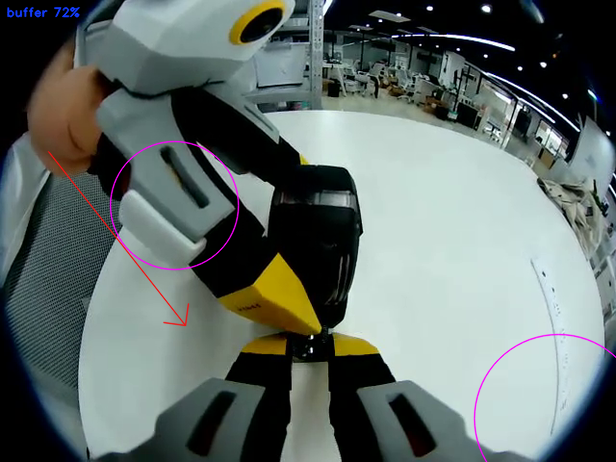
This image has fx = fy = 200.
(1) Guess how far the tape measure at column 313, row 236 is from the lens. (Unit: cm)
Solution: 8.9 centimeters
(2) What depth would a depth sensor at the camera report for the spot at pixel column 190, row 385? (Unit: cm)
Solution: 9.7 centimeters
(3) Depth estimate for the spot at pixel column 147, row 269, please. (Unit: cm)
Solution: 15.6 centimeters
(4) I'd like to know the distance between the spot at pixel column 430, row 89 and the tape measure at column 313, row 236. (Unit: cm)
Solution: 521.9 centimeters
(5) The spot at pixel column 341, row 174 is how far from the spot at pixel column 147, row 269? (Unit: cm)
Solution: 20.1 centimeters
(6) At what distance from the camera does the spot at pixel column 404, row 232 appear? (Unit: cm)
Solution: 18.8 centimeters
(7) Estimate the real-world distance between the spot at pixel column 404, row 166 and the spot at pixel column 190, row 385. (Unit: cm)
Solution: 35.5 centimeters
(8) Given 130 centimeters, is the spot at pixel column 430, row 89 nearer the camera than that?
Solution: Nope
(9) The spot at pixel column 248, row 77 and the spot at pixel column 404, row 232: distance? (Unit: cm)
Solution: 101.1 centimeters
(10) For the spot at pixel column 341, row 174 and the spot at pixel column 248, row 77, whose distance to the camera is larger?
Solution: The spot at pixel column 248, row 77
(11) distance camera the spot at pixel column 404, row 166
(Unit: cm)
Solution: 27.0 centimeters
